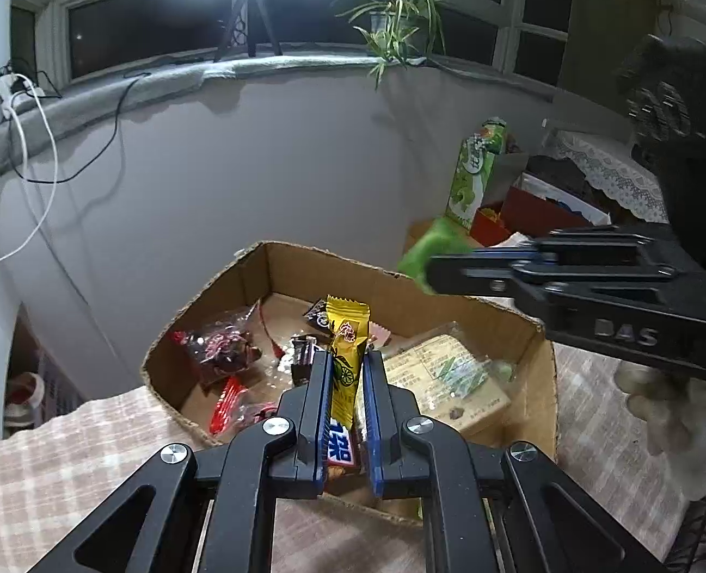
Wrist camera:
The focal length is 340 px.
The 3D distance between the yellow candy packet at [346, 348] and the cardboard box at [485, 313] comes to 6.9 inches.
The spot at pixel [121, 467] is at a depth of 6.9 inches.
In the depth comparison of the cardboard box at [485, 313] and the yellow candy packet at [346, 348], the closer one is the yellow candy packet.
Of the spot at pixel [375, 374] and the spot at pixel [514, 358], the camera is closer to the spot at pixel [375, 374].
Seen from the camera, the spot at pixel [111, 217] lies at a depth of 18.3 inches.
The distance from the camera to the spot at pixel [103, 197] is 17.2 inches.
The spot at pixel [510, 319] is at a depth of 9.7 inches.
